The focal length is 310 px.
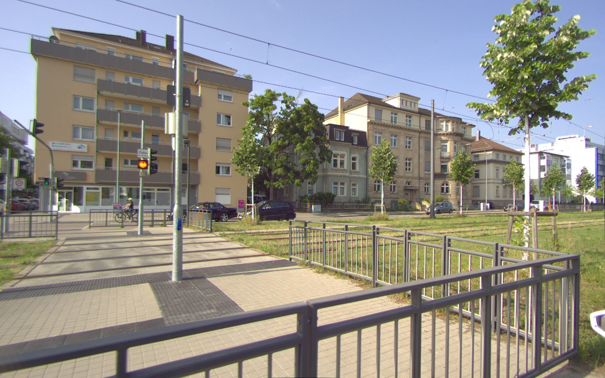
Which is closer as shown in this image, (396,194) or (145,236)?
(145,236)

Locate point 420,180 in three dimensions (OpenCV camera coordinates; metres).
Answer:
(20.66, -1.95, 55.38)

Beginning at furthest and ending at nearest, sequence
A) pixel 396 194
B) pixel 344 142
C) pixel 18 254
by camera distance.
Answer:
pixel 396 194, pixel 344 142, pixel 18 254

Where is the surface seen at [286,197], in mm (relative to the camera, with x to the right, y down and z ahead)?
(-2645, 927, 44093)

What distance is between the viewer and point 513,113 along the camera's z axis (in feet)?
20.5

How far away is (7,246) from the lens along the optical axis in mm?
9011

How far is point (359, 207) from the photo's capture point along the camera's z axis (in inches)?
1706

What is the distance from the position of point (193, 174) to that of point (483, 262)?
31.3m

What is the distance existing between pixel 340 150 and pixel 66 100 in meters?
31.7

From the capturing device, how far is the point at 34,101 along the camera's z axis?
28.2 metres

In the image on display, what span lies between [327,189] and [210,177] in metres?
16.2

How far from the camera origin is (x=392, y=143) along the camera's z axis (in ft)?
177

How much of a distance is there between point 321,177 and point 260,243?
3471 cm

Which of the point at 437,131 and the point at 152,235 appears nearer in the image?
the point at 152,235

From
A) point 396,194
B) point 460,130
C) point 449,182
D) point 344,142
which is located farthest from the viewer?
point 460,130

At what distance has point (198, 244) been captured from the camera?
9.77 metres

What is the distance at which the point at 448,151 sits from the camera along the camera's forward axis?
186 ft

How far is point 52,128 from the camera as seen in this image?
94.7 feet

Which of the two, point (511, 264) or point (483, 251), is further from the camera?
point (483, 251)

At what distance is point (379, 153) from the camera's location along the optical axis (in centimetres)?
2301

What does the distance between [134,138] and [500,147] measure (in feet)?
233

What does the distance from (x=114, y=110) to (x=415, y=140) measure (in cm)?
4525

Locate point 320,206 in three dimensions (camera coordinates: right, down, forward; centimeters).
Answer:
(205, 190, 4090)
